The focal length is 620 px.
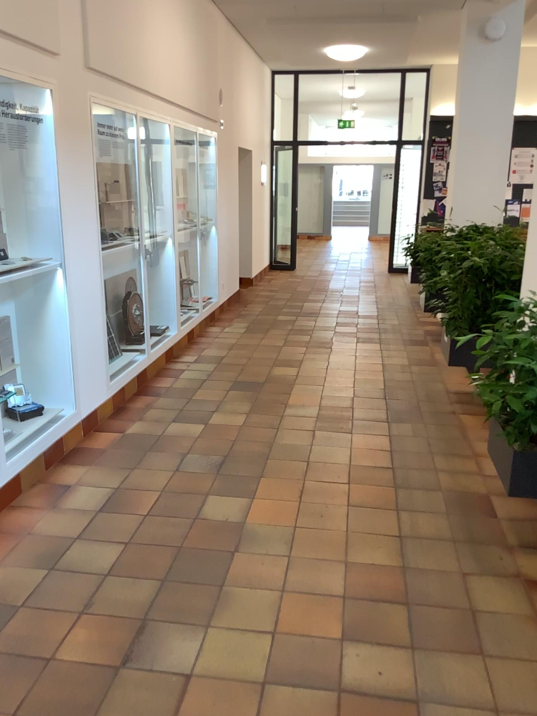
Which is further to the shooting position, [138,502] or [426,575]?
[138,502]

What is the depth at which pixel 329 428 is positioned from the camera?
425cm

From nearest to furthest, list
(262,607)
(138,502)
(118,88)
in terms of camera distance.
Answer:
(262,607)
(138,502)
(118,88)

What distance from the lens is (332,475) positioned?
3.58 m

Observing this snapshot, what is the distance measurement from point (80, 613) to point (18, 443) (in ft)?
4.59

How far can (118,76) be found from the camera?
4328mm

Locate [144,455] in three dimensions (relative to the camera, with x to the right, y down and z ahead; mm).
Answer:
(-760, 596, 3834)

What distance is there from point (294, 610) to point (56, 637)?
90 centimetres

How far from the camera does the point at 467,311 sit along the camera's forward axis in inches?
177

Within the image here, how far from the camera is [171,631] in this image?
2347 mm

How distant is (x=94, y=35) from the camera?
392 cm

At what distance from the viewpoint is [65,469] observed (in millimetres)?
3600

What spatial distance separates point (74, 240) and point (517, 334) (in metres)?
2.63

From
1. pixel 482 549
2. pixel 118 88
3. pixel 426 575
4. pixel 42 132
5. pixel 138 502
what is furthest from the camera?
pixel 118 88

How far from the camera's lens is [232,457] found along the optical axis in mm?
3816

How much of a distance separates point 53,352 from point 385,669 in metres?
2.74

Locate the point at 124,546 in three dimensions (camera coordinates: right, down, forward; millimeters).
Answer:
(-665, 867, 2887)

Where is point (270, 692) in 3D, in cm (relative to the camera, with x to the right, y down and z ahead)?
(1, 110, 206)

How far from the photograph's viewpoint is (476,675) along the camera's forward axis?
2144 mm

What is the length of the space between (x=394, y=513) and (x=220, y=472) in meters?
1.03

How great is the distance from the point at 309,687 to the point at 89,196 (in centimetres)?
305

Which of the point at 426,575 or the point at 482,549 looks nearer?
the point at 426,575
